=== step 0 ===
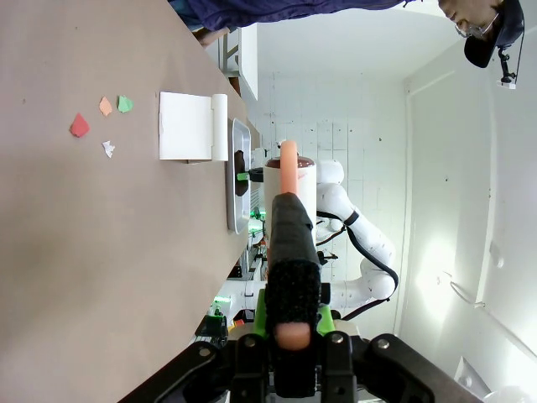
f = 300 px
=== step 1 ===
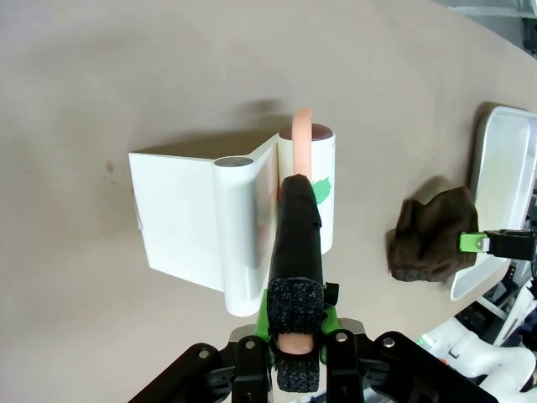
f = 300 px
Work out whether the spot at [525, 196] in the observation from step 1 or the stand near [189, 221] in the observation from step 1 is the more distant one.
The spot at [525, 196] in the observation from step 1.
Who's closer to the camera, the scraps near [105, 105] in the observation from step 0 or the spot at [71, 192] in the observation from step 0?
The spot at [71, 192] in the observation from step 0.
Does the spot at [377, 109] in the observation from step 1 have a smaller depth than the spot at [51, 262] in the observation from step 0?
Nope.
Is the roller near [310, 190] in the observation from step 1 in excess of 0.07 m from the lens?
Yep.
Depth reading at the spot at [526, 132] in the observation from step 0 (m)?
1.488 m.
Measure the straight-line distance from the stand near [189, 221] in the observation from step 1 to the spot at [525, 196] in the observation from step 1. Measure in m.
0.722 m.
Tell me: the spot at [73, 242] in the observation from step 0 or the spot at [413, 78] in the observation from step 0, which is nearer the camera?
The spot at [73, 242] in the observation from step 0.
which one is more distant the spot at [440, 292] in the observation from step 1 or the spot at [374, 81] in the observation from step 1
The spot at [440, 292] in the observation from step 1.
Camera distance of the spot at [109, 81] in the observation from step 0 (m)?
0.280 m.
